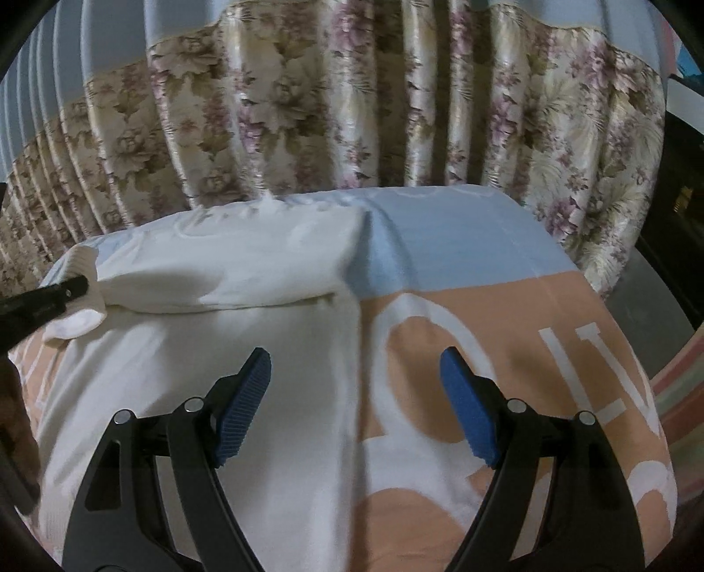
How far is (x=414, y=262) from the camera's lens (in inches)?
11.00

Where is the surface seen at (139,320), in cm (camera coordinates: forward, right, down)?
(23.6, -24.1, 4.4)

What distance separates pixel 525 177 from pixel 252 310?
679 mm

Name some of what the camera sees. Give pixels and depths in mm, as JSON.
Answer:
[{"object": "cream sweater", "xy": [229, 352], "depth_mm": 208}, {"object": "floral curtain", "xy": [307, 110], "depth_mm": 520}, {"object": "bed", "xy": [462, 246], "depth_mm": 297}]

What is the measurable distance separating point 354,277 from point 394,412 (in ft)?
0.458

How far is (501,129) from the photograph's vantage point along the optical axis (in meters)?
0.440

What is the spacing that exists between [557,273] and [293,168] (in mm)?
552

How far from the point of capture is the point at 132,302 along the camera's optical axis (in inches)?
9.53

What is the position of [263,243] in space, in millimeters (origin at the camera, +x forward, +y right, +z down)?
(317, -108, -46)

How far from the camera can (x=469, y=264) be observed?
275 mm

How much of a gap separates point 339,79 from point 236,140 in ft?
0.995

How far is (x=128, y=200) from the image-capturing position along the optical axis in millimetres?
517

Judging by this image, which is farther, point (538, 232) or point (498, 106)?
point (498, 106)

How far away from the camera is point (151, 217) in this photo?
0.603m

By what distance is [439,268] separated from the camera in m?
0.271

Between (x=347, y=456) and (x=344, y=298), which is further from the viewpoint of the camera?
(x=344, y=298)

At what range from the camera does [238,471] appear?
13.5cm
